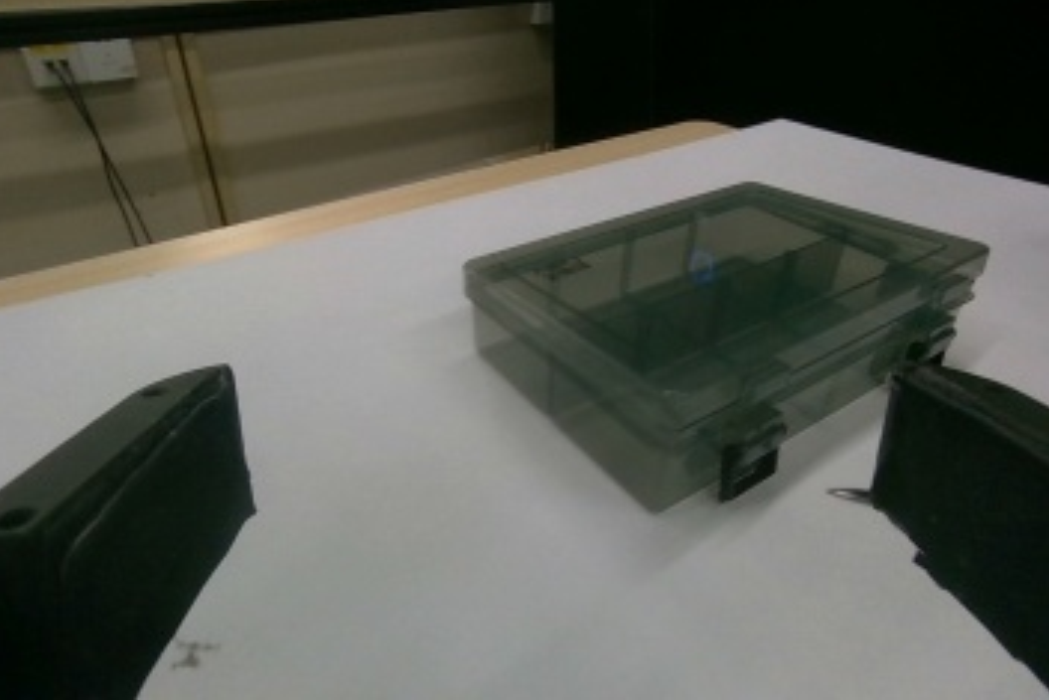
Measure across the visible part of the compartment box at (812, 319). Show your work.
Physical span ~ 20.9 cm
Opposite edges: (528, 399), (981, 272)
Span in pixels = sqrt((981 - 528)**2 + (399 - 272)**2) = 470 px
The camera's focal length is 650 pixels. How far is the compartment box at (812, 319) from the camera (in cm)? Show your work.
Depth = focal length * physical span / span in pixels = 650 * 20.9 / 470 = 28.9 cm
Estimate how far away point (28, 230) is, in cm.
127.3
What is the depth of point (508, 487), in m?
0.25
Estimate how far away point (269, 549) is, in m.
0.22
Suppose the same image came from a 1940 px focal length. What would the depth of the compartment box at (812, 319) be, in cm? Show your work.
Depth = focal length * physical span / span in pixels = 1940 * 20.9 / 470 = 86.3 cm
